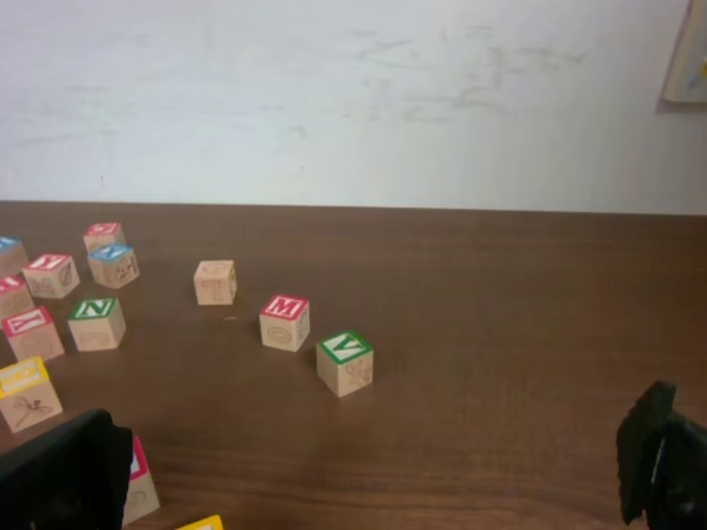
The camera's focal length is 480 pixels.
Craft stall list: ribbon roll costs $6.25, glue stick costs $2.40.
Tell me the distance between the camera and the white wall @ (326, 89).
55.4 cm
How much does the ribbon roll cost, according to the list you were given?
The ribbon roll costs $6.25.
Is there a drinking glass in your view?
No, I don't see a drinking glass.
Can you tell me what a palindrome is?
A palindrome is a word or phrase that reads the same forwards and backwards, such as 'level'.
Which one's nearer, pixel (255, 46) or pixel (314, 306)?
Pixel (314, 306)
Relative to the camera, is pixel (379, 423) farther off than pixel (653, 283)? (Y/N)
N
What is the distance between the camera and pixel (296, 386)?
34.3 cm
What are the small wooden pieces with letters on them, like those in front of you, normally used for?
Playing, stacking and learning letters.
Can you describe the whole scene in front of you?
I see a dark brown wooden surface with wooden letter blocks scattered mostly over the left side and middle. Behind it is a pale wall with some scuff marks, and black gripper parts show at the lower left and right edges.
